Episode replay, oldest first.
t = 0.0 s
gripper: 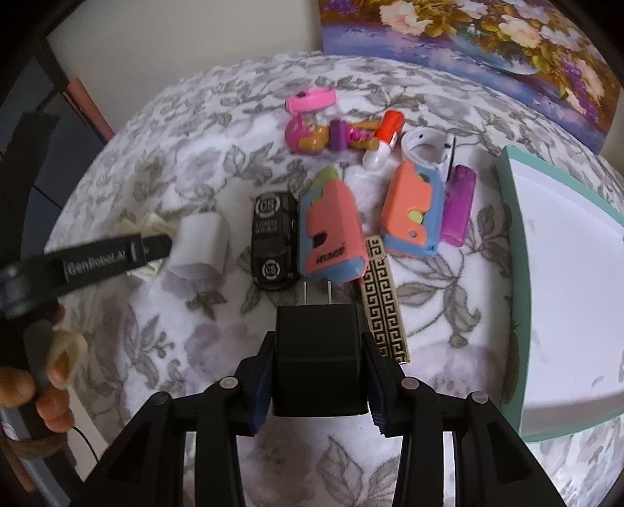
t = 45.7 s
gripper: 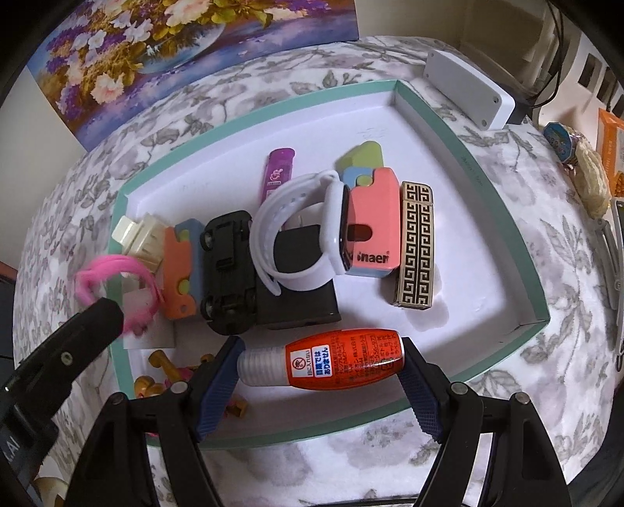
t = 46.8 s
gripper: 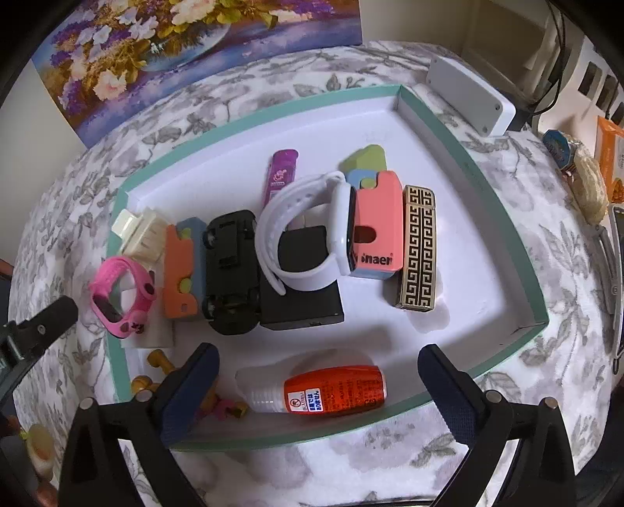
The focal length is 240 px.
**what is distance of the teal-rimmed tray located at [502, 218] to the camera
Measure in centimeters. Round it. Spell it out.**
Twelve centimetres

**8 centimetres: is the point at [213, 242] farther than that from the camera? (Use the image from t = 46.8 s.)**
Yep

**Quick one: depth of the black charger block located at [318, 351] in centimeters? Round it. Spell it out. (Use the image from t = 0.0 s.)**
Ten centimetres

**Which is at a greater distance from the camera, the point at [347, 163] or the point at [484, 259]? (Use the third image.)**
The point at [347, 163]

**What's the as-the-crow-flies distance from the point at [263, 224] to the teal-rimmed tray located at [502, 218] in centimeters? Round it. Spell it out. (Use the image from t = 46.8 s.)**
Fifteen centimetres

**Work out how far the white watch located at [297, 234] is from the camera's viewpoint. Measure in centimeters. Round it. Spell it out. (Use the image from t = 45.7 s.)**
Thirteen centimetres

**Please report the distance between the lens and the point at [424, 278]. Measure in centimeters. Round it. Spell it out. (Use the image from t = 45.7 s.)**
Twelve centimetres

